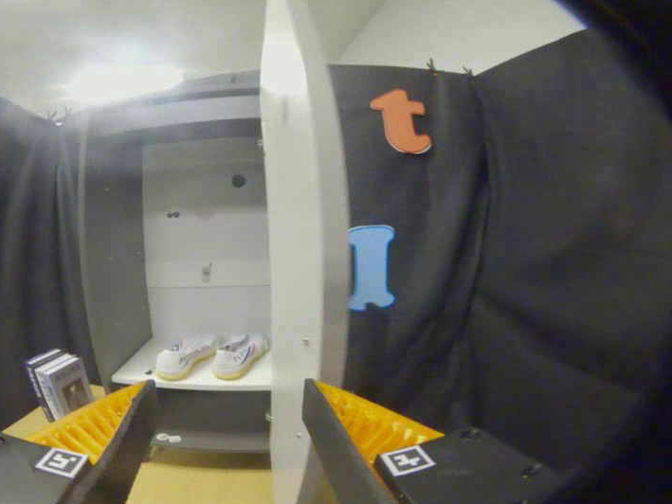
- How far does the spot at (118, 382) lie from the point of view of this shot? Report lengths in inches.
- About 17.5 in
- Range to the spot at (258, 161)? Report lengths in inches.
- About 30.5 in
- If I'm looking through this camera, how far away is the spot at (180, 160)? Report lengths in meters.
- About 0.723 m
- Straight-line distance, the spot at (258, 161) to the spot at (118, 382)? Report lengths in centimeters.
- About 69.9 cm
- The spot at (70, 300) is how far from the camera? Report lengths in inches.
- About 34.2 in
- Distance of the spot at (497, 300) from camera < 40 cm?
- No
